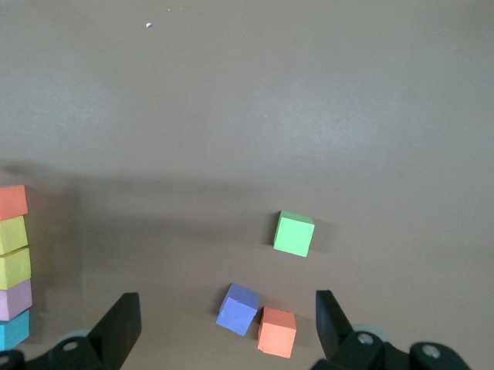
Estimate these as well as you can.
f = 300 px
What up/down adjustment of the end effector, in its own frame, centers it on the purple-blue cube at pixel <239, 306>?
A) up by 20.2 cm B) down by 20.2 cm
B) down by 20.2 cm

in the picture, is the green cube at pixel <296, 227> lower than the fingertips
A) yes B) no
B) no

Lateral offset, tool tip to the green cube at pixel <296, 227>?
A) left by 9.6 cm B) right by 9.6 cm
B) right by 9.6 cm

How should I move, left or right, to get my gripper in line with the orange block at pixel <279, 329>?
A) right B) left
A) right

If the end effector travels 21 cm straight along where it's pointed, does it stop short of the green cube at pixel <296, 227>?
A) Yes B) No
A) Yes

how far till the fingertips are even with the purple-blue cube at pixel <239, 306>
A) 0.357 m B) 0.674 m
A) 0.357 m

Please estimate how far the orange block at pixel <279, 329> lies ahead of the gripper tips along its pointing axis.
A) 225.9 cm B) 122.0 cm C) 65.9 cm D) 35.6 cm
D) 35.6 cm

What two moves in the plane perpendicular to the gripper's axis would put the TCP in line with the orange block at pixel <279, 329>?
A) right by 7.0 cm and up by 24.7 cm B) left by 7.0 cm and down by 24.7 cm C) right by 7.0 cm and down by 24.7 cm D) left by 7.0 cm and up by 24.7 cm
C) right by 7.0 cm and down by 24.7 cm

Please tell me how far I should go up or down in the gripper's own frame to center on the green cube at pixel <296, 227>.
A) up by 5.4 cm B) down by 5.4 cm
B) down by 5.4 cm

